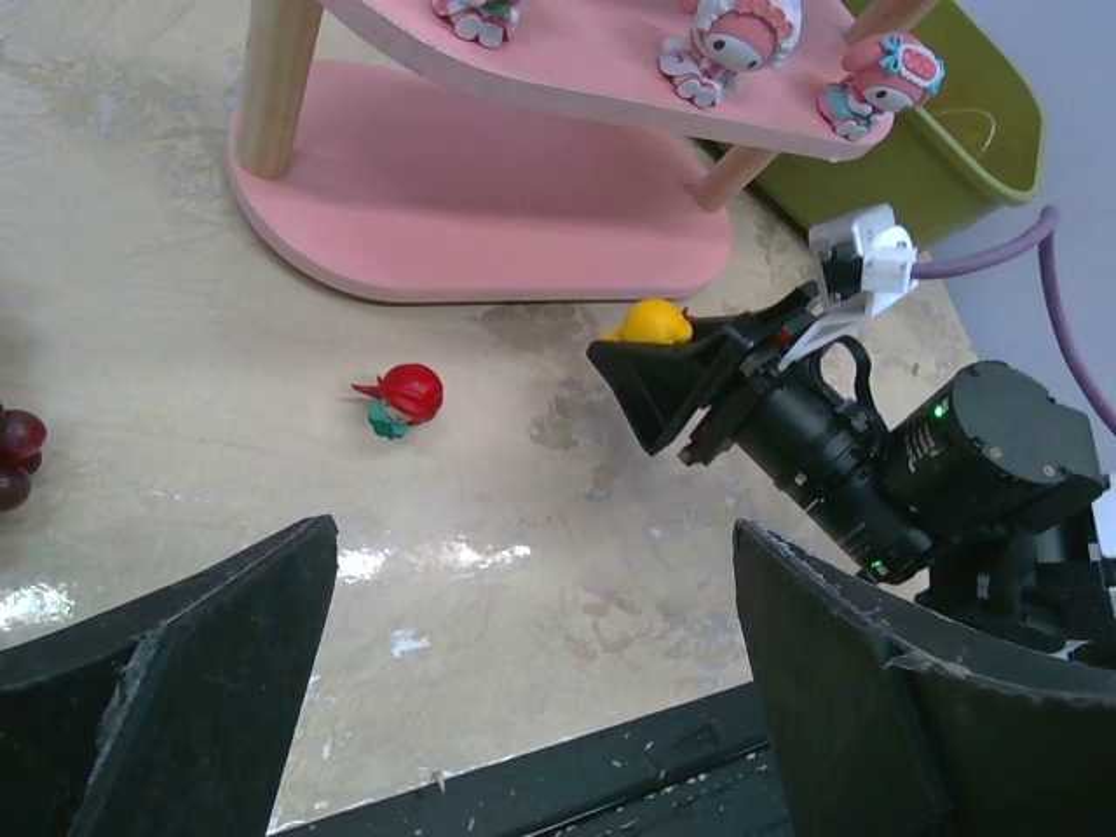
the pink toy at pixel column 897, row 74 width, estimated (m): 0.042
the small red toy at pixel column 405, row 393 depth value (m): 0.362
